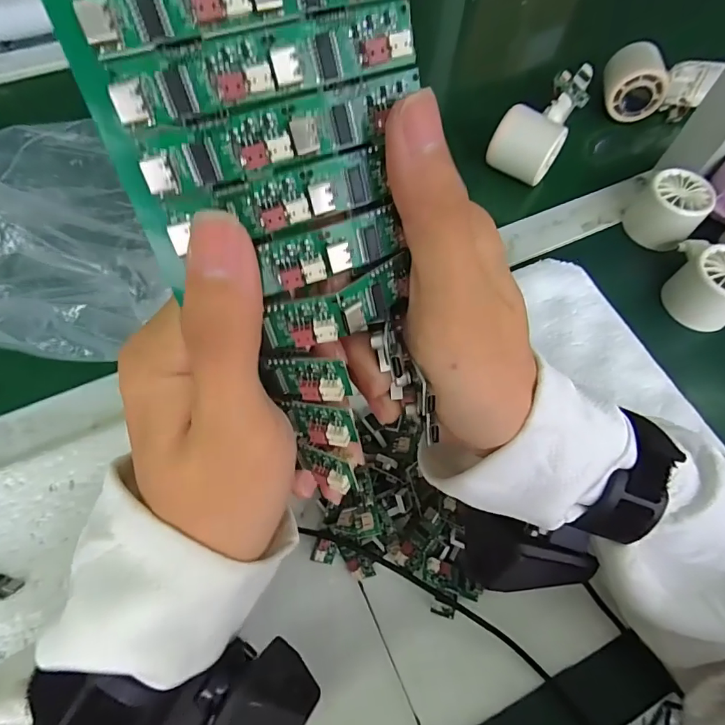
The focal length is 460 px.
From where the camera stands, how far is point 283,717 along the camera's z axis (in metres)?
0.17

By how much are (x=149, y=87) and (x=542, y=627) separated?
1.023 feet

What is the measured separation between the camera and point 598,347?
0.36 m

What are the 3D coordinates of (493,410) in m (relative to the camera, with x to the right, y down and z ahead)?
(0.044, 0.016, 0.155)

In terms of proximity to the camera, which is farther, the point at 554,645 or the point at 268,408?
the point at 554,645

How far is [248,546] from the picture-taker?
0.480 ft

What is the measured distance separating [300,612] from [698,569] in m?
0.20

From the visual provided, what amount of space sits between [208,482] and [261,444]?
0.02 meters

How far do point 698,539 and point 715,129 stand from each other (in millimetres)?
367

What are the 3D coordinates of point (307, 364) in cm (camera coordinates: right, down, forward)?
(-1.6, 0.0, 14.0)

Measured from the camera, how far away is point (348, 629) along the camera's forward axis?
0.895ft

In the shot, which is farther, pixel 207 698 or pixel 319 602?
pixel 319 602

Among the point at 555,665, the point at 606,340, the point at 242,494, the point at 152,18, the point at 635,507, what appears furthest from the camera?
the point at 606,340

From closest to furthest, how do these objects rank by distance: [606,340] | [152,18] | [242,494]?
[152,18]
[242,494]
[606,340]

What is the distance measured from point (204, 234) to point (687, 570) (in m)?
0.24

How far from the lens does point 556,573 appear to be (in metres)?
0.22

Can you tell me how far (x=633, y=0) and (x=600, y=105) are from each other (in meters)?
0.48

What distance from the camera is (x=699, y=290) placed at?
0.36m

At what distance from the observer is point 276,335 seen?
0.14 m

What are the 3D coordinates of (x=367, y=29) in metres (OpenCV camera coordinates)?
(0.001, -0.087, 0.121)

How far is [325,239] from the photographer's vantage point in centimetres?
13.3

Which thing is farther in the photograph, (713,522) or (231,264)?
(713,522)

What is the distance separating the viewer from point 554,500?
0.18 m
